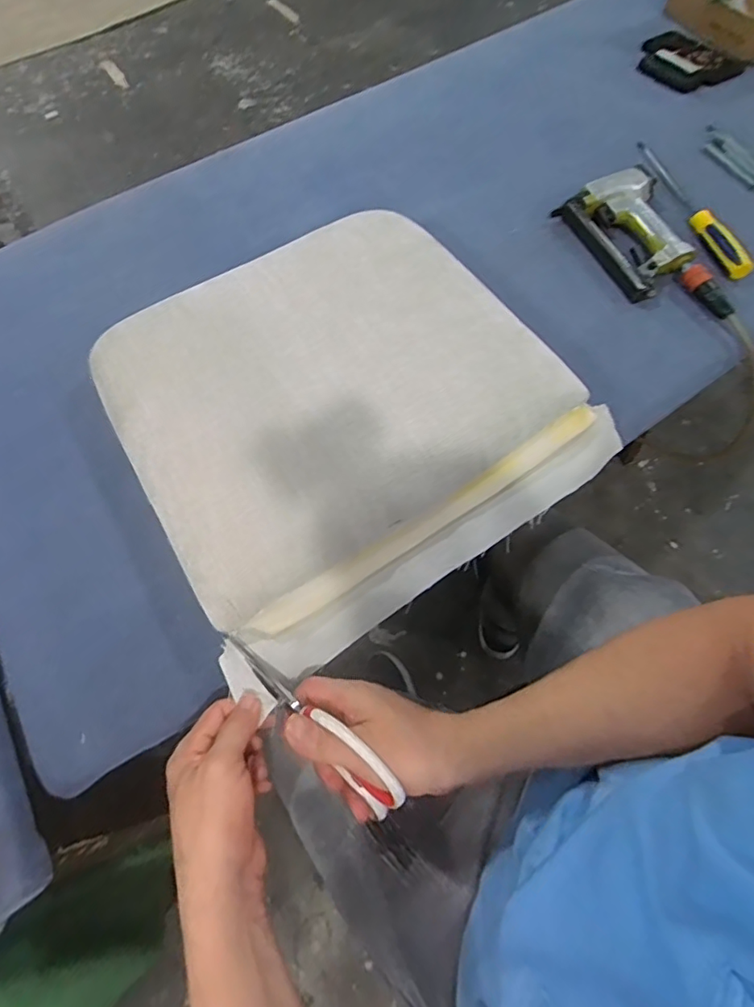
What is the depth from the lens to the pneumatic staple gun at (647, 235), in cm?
68.4
